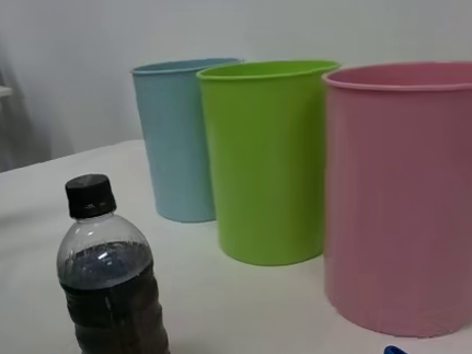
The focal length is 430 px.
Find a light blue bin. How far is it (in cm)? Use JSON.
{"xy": [180, 138], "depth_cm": 59.6}
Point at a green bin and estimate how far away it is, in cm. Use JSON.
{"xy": [271, 160], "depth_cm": 46.4}
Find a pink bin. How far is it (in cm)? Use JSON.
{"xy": [407, 198], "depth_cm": 33.4}
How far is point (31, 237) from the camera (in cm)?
65.6
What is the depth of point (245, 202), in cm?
49.6
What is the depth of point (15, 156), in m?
2.369
